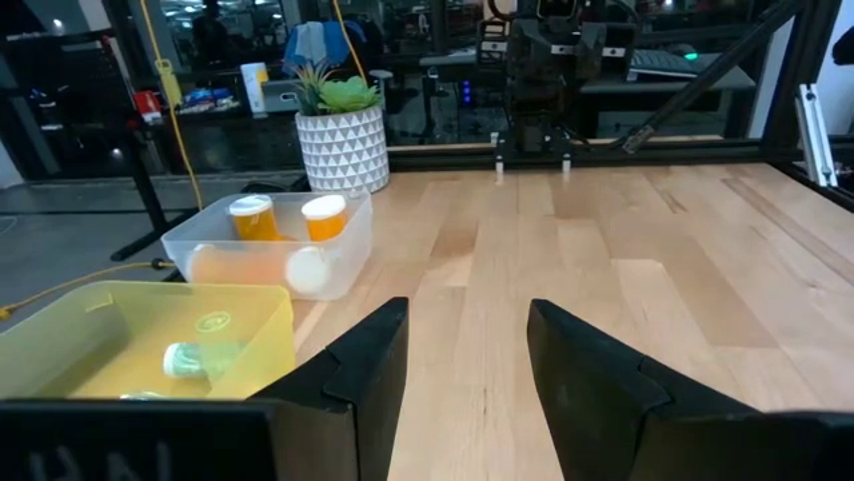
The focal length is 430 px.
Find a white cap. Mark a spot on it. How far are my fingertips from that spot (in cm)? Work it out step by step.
Where the fingertips would meet: at (471, 320), depth ≈ 11.0 cm
White cap: at (327, 206), depth ≈ 45.3 cm
Forward = object depth - fingertip depth = 45.3 - 11.0 = 34.3 cm
Right of the fingertips ≈ -11.8 cm
Down from the fingertips ≈ -5.9 cm
Total distance = √(forward² + right² + down²) = √(34.3² + (-11.8)² + (-5.9)²) = 36.7 cm
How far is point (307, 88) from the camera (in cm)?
63.0
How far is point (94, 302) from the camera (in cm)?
34.3
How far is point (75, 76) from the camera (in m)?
2.01
